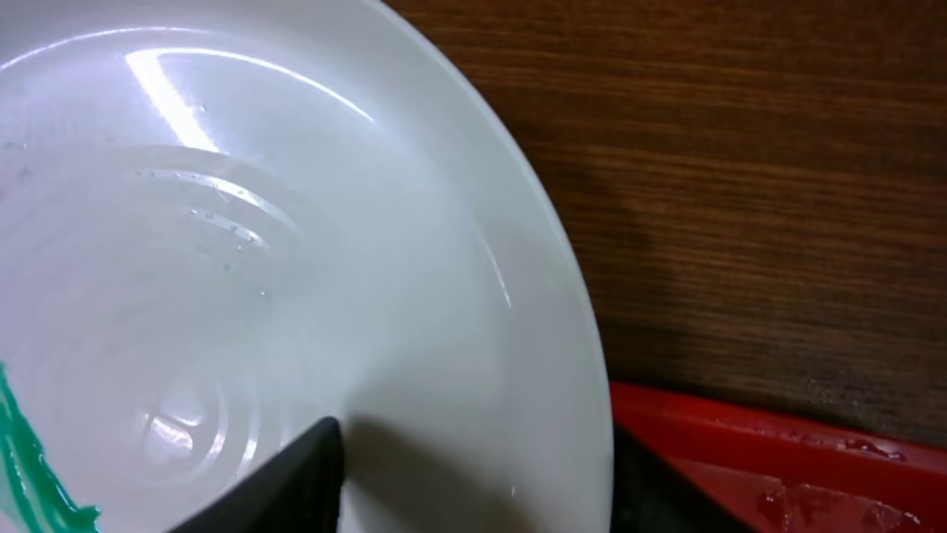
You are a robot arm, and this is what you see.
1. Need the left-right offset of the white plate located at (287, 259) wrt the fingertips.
40 millimeters left
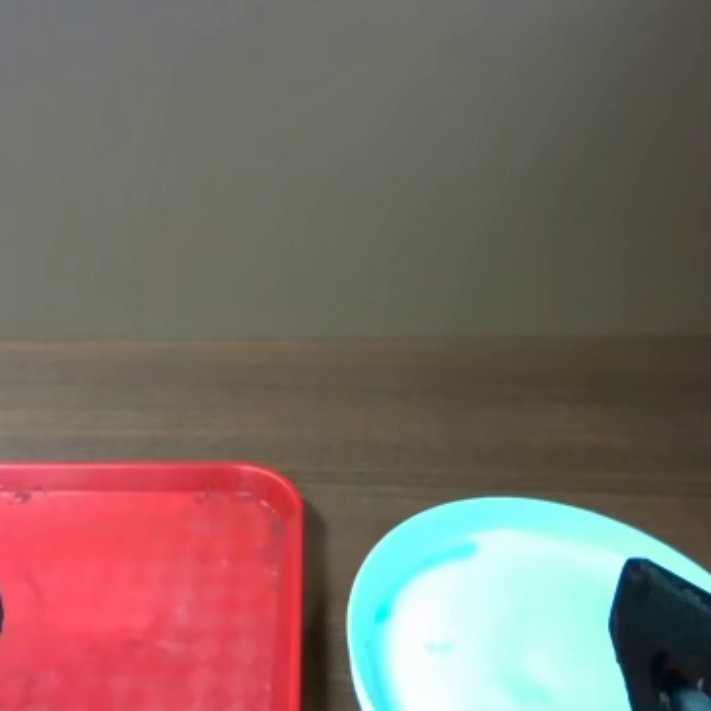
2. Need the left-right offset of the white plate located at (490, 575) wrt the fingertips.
93 millimeters right
